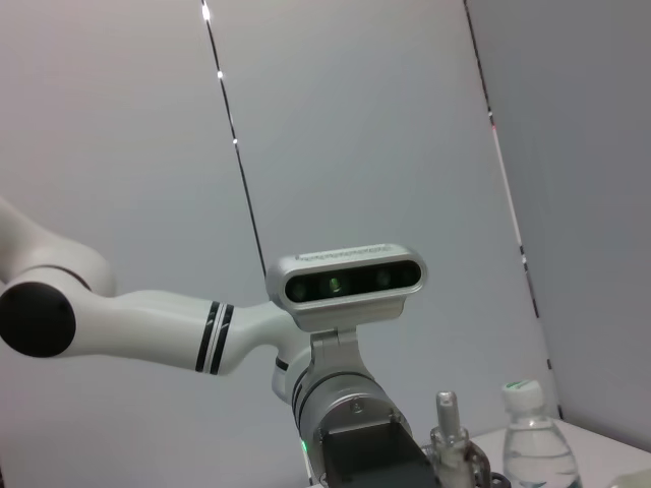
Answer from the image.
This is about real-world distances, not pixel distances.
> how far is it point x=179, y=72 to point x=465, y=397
approximately 64.1 centimetres
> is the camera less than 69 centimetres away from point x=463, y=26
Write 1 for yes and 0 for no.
0
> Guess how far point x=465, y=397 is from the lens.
approximately 95.2 centimetres
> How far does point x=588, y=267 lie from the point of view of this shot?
approximately 81.1 centimetres
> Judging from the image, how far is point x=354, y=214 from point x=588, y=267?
approximately 33.0 centimetres
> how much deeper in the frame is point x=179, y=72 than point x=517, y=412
approximately 37.7 centimetres
